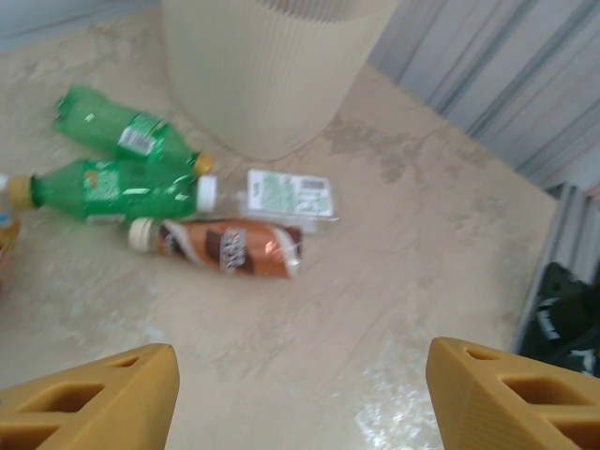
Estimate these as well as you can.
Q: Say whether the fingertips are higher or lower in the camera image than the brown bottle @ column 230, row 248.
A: Lower
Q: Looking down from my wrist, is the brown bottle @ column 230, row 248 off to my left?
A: Yes
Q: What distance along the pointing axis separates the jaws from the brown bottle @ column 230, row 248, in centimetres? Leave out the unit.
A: 22.2
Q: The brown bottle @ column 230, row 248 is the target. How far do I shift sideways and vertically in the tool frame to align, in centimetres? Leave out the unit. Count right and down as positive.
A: [-6.3, 9.8]
